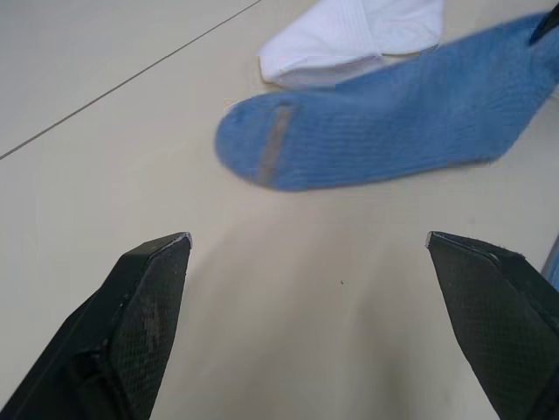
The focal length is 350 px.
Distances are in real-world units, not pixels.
dist the spot at (340, 178) to the spot at (300, 45): 12 cm
nearer to lens (the spot at (340, 178) / the spot at (442, 24)): the spot at (340, 178)
depth at the spot at (356, 197): 17 cm
